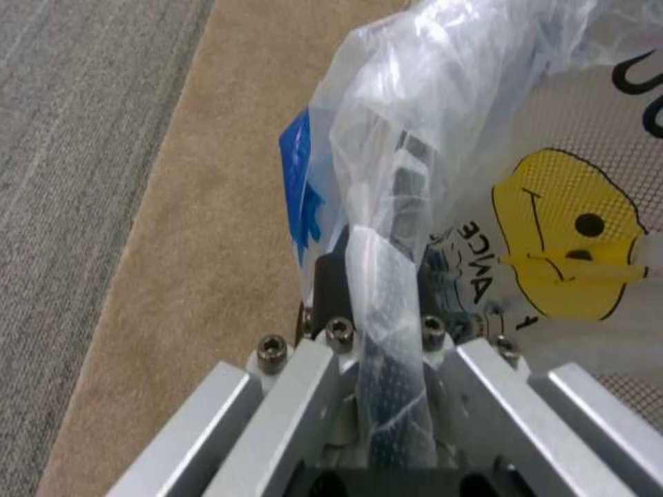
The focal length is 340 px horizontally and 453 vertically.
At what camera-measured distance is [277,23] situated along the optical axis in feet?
2.026

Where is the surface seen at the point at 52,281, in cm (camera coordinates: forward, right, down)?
(40.9, -34.3, 2.8)

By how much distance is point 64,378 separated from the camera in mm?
377

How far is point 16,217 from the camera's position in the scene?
1.415 ft

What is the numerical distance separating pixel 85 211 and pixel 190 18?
12.76 inches

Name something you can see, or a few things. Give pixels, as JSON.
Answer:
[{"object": "bin", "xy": [414, 172]}]

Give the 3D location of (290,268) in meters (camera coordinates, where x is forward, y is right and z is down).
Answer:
(0.459, -0.055, 0.018)

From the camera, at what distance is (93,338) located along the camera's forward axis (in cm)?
39.0

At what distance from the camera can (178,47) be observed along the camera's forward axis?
0.575 meters

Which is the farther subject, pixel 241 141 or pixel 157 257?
pixel 241 141

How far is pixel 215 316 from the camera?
422 mm

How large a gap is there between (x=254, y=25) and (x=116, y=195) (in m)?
0.331

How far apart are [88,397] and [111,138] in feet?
0.921

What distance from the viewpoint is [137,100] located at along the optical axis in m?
0.523

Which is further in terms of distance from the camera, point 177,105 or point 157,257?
point 177,105

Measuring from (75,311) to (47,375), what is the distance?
0.190 ft

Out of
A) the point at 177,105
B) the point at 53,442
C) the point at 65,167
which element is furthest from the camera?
the point at 177,105

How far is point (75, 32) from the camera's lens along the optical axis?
555mm
